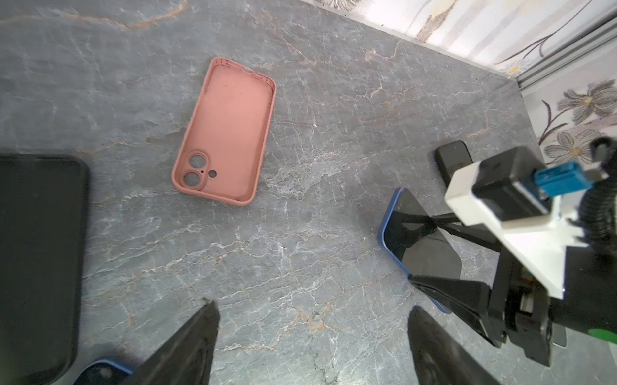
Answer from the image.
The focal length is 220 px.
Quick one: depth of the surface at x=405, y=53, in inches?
15.6
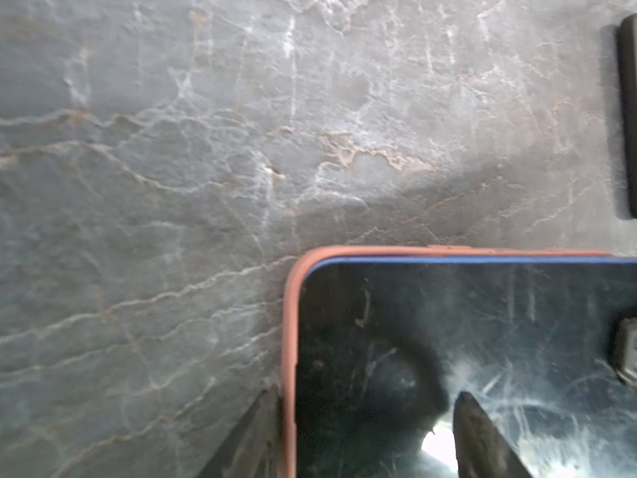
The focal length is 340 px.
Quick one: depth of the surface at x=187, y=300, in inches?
3.7
